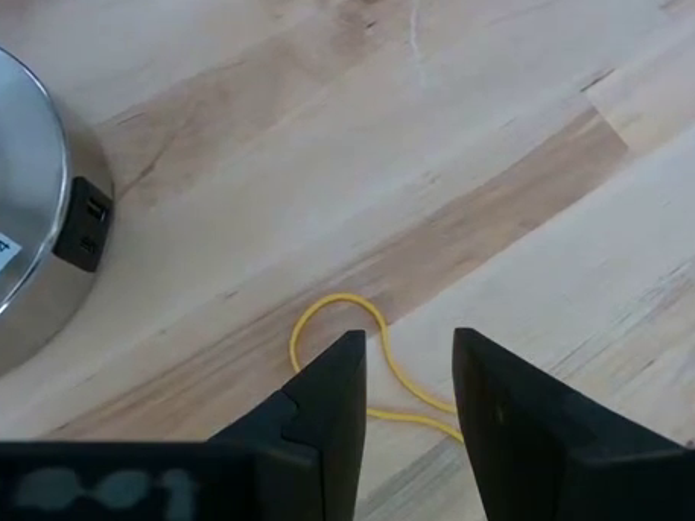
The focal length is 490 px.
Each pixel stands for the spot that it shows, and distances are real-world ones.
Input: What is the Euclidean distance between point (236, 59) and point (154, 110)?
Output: 4cm
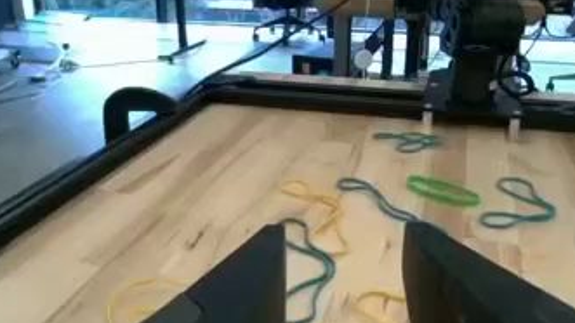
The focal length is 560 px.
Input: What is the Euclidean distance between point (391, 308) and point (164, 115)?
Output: 44cm
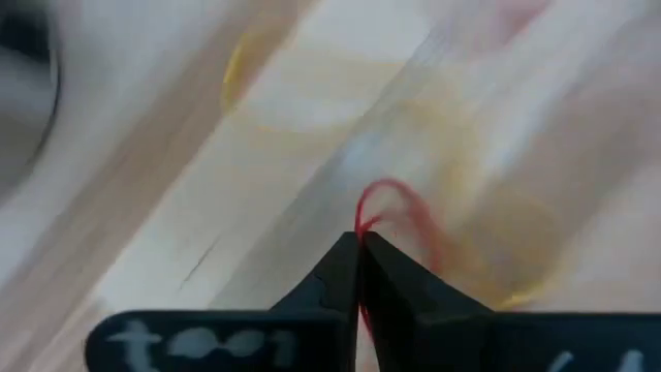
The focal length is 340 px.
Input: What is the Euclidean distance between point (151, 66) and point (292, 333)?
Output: 16cm
